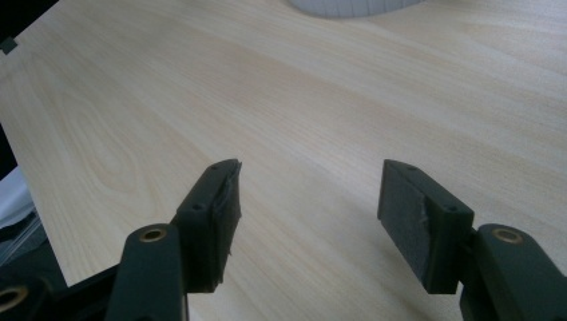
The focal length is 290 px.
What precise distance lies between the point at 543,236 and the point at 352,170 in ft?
0.254

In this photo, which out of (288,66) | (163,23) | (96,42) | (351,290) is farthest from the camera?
(96,42)

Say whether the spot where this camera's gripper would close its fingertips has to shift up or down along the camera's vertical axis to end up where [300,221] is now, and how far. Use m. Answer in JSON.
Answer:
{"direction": "down", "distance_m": 0.024}

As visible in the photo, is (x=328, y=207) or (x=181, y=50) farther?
(x=181, y=50)

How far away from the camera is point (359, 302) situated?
0.119 meters

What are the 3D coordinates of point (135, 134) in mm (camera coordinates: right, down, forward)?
(-111, -19, 218)

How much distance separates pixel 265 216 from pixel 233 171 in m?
0.066

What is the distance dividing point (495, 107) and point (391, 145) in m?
0.051

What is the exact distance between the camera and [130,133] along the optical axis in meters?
0.221

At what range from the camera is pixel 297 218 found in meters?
0.145

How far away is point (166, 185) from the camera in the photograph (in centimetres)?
18.4

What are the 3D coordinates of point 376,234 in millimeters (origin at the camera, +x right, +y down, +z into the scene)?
(42, 33, 129)

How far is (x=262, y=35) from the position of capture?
22.1 centimetres

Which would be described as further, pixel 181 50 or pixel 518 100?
pixel 181 50

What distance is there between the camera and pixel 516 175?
12.1 cm

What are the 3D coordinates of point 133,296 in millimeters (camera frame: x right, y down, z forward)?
(-26, 23, 49)

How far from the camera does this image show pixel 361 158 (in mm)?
148

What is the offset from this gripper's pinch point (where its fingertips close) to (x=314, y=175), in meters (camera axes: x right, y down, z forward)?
(0.008, 0.002, 0.040)

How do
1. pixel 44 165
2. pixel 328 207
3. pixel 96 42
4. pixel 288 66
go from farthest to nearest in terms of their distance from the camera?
1. pixel 96 42
2. pixel 44 165
3. pixel 288 66
4. pixel 328 207

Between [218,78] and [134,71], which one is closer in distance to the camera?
[218,78]

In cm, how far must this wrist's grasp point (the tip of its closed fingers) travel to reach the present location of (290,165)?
4.8

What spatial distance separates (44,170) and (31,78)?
6.46 inches

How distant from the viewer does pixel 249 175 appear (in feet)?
0.545

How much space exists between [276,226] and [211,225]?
0.080 metres

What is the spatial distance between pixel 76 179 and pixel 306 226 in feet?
0.602

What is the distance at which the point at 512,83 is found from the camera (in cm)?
14.0

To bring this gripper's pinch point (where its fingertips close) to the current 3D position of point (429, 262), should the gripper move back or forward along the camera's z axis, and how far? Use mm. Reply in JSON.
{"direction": "back", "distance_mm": 38}
